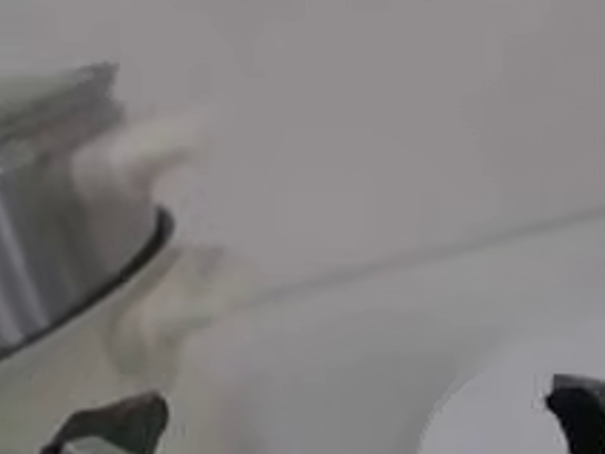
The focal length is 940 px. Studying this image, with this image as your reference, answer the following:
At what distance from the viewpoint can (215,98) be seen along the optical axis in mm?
696

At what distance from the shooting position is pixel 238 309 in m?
0.741

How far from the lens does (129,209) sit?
0.384 metres

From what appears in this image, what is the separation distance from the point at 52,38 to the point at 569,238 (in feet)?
1.331

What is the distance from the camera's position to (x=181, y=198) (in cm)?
71.7

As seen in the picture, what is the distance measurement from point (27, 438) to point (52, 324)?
40mm

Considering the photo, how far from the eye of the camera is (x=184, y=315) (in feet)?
1.193

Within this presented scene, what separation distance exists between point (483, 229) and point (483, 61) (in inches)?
5.07

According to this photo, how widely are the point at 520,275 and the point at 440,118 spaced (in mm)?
130

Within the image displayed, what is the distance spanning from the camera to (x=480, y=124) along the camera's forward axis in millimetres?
690

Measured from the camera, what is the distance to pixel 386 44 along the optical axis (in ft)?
2.210

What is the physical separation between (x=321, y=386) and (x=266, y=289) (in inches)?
7.31

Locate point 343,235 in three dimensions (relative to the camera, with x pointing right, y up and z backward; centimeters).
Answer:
(3.2, -0.6, -72.1)

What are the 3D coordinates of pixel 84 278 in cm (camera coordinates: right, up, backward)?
(-8.1, -1.9, -35.3)

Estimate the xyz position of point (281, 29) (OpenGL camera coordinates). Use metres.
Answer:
(-0.015, 0.142, -0.675)

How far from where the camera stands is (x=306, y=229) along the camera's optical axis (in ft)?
2.363

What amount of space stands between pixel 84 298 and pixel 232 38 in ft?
1.204

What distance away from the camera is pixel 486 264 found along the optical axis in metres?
0.684
